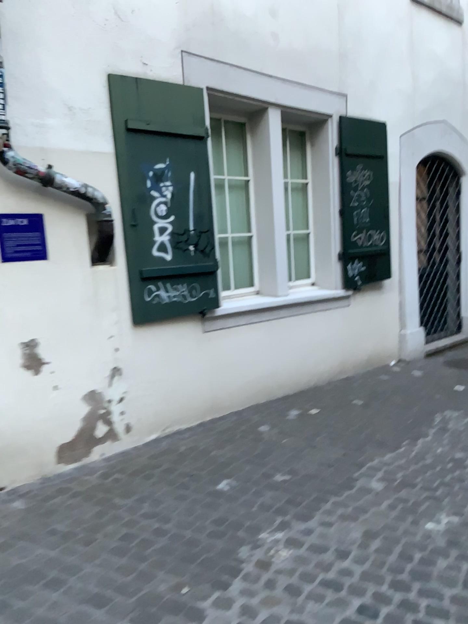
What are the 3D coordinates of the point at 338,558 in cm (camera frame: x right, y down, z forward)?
(46, 109, 224)

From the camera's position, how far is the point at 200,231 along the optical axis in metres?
3.93

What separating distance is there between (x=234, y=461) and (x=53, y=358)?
130 centimetres

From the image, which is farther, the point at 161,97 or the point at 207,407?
the point at 207,407

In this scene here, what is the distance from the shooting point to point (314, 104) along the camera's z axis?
16.1 ft

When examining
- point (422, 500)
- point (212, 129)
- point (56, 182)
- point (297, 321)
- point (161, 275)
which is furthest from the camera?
point (297, 321)

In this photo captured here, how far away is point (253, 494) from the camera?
2855 millimetres

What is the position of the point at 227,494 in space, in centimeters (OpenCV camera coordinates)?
(-3, 104, 286)

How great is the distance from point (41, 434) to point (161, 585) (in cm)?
144

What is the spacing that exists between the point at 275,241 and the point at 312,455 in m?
2.02

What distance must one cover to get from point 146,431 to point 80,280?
3.90 feet

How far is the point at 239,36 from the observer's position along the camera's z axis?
13.8ft

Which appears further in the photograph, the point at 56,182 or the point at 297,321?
the point at 297,321

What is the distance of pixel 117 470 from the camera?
3.19 meters

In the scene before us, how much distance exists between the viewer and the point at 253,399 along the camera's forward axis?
4.52 meters

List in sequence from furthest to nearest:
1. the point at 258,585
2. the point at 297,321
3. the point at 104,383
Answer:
the point at 297,321
the point at 104,383
the point at 258,585

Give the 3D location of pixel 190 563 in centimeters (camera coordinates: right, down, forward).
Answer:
(-18, 111, 224)

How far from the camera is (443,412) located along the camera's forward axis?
4.16 metres

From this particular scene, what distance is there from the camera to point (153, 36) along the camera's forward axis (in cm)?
366

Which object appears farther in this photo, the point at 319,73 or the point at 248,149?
the point at 319,73

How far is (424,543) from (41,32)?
11.4ft

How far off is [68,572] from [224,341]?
7.63 feet

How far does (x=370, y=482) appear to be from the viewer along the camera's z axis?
2947 millimetres
